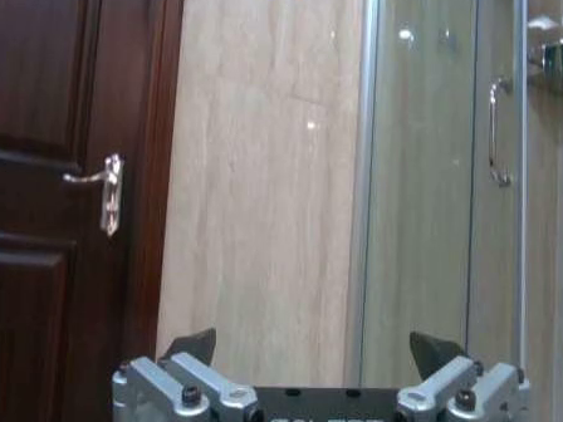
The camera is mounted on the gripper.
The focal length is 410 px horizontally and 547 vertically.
Depth reading at the spot at pixel (552, 114)? In centimetres, please. Reply in plain English.
Answer: Seen from the camera, the spot at pixel (552, 114) lies at a depth of 145.2 centimetres.
Say the depth of the spot at pixel (288, 245). In centimetres, please. Reply in plain English.
Answer: The camera's distance to the spot at pixel (288, 245) comes out to 106.3 centimetres.
From the camera's point of view, is the spot at pixel (337, 278) or the spot at pixel (425, 114) farther away? Reply in plain English.
Answer: When the spot at pixel (425, 114) and the spot at pixel (337, 278) are compared by camera distance, the farther is the spot at pixel (337, 278).
